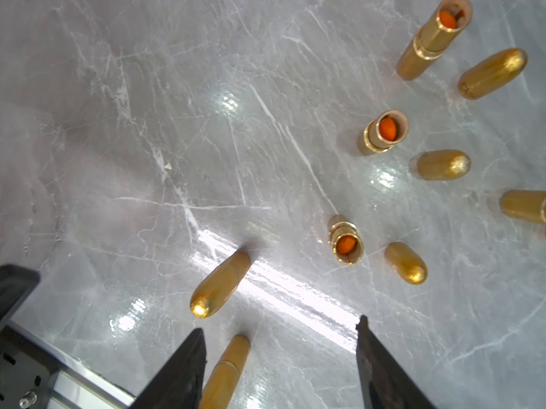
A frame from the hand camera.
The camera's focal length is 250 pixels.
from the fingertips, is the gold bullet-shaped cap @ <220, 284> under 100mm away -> yes
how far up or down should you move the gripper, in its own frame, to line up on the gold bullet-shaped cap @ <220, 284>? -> 24mm down
